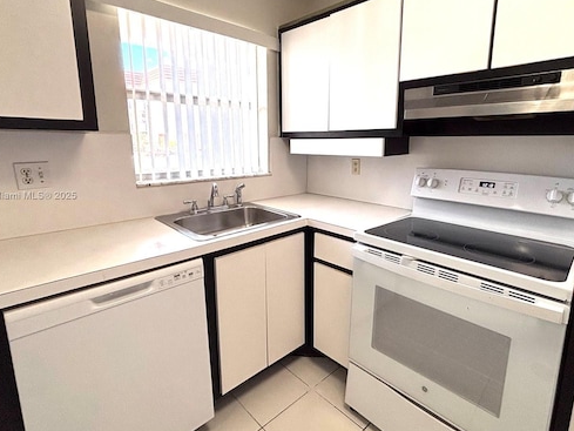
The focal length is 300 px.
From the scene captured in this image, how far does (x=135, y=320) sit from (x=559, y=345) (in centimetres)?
143

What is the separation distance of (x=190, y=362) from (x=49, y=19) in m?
1.46

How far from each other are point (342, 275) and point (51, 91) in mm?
1508

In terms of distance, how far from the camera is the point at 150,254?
1.22 meters

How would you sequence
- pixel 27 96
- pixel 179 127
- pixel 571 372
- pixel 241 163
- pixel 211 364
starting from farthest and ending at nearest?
pixel 241 163, pixel 179 127, pixel 211 364, pixel 27 96, pixel 571 372

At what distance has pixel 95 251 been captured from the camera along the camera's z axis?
4.08ft

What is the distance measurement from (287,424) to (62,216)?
1.50 meters

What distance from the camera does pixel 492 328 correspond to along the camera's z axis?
1.03 meters

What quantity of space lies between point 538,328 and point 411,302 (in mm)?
422

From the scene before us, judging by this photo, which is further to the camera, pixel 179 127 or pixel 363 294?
pixel 179 127

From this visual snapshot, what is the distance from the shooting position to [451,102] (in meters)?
1.28

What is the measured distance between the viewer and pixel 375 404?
1474mm

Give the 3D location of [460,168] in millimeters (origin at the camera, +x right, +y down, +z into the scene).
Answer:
(970, -265, 1599)

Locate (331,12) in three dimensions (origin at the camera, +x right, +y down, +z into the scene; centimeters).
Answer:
(27, -120, 167)

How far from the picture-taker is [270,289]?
1.65 meters

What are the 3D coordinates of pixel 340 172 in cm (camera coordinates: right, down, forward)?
(42, -34, 223)

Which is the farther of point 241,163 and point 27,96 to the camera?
point 241,163

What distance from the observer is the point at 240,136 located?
2.08m

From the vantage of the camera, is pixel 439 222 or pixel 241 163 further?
pixel 241 163

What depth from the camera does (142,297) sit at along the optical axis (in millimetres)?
1176

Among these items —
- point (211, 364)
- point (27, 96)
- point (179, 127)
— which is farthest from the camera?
point (179, 127)

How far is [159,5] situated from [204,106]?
21.7 inches

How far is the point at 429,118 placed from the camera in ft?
4.58
